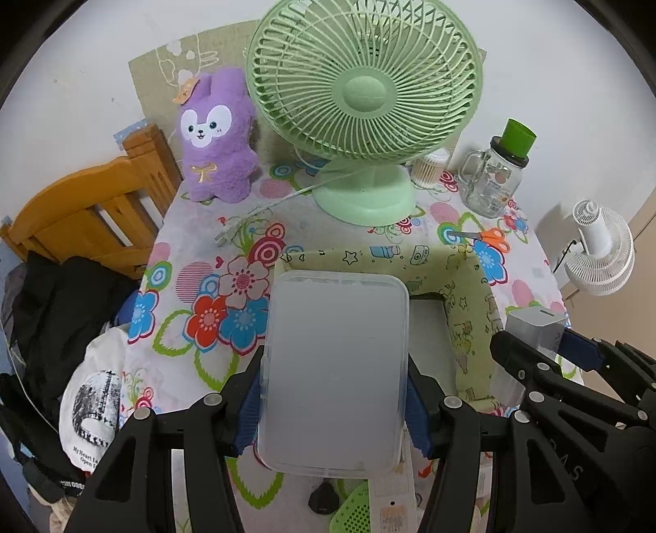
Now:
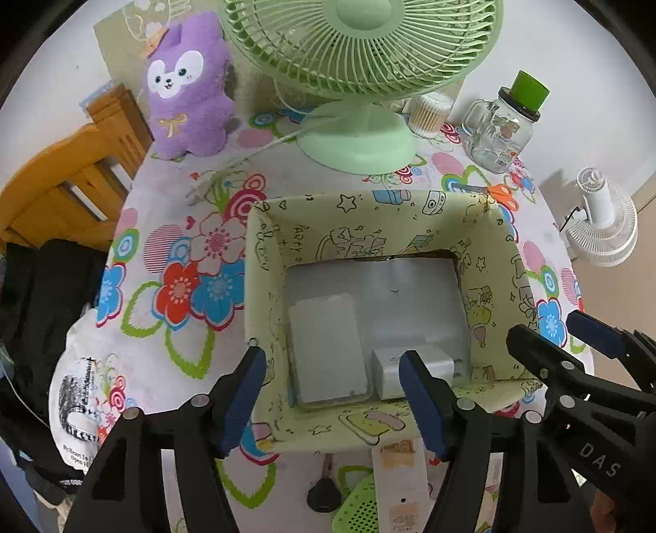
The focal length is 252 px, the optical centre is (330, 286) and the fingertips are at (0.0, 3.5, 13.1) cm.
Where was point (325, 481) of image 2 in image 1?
[326, 486]
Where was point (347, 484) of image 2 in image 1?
[345, 489]
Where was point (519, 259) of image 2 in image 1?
[492, 297]
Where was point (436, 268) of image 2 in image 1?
[428, 308]
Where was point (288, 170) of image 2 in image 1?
[305, 221]
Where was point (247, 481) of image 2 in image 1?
[257, 482]
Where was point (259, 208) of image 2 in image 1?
[283, 259]
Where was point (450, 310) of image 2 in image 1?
[439, 344]
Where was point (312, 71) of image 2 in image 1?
[325, 143]
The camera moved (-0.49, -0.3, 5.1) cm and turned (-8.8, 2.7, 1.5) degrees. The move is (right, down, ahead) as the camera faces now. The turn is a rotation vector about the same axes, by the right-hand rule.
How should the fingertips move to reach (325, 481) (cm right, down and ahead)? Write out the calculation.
Same point in image 1: (326, 486)
Lens distortion: too large to triangulate
Depth by eye ≈ 17.7 cm
Right of the camera ≈ -0.5 cm
Down from the camera ≈ 17.5 cm
Offset = (right, down, depth) - fingertips = (-0.5, 17.5, 17.7) - (0.0, 3.5, 13.1) = (-0.5, 14.0, 4.6) cm
Would the fingertips close on that exact spot? no
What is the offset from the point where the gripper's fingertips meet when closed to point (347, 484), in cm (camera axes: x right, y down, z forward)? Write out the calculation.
Same point in image 1: (345, 489)
Lens distortion: too large to triangulate
Depth by eye ≈ 17.8 cm
Right of the camera ≈ 1.5 cm
Down from the camera ≈ 18.1 cm
Offset = (right, down, depth) - fingertips = (1.5, 18.1, 17.8) - (0.0, 3.5, 13.1) = (1.5, 14.6, 4.7) cm
Would the fingertips close on that exact spot? no
